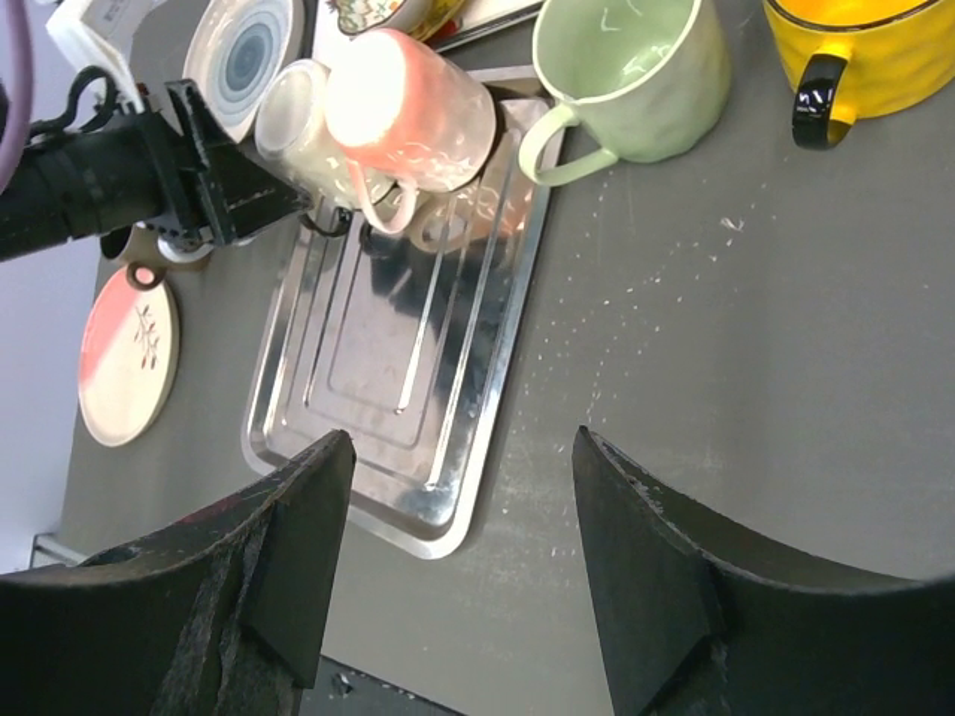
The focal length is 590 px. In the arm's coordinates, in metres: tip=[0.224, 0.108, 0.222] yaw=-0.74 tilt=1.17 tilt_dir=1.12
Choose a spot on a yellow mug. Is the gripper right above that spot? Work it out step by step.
Yellow mug: at (860, 58)
Where the gripper would land: (682, 465)
Error right in the picture ≈ 0.103 m
Error up in the picture ≈ 0.163 m
Picture right, in the arm's axes = (cos(yaw), sin(yaw)) = (cos(-0.74), sin(-0.74)) = (0.738, -0.674)
Picture up, in the arm's axes = (-sin(yaw), cos(yaw)) = (0.674, 0.738)
Move = error right * picture right + error up * picture up = 0.103 * (0.738, -0.674) + 0.163 * (0.674, 0.738) = (0.186, 0.051) m
Target = tip + move = (0.224, 0.108) + (0.186, 0.051) = (0.410, 0.159) m
Distance to move = sqrt(0.186^2 + 0.051^2) = 0.193 m
Lined up (within 0.02 m)? 0.193 >= 0.02, so no
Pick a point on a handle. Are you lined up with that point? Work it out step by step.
Handle: at (821, 123)
Where the gripper would land: (682, 465)
Error right in the picture ≈ 0.086 m
Error up in the picture ≈ 0.140 m
Picture right, in the arm's axes = (cos(yaw), sin(yaw)) = (cos(-0.74), sin(-0.74)) = (0.738, -0.674)
Picture up, in the arm's axes = (-sin(yaw), cos(yaw)) = (0.674, 0.738)
Move = error right * picture right + error up * picture up = 0.086 * (0.738, -0.674) + 0.140 * (0.674, 0.738) = (0.158, 0.045) m
Target = tip + move = (0.224, 0.108) + (0.158, 0.045) = (0.382, 0.153) m
Distance to move = sqrt(0.158^2 + 0.045^2) = 0.164 m
Lined up (within 0.02 m)? 0.164 >= 0.02, so no
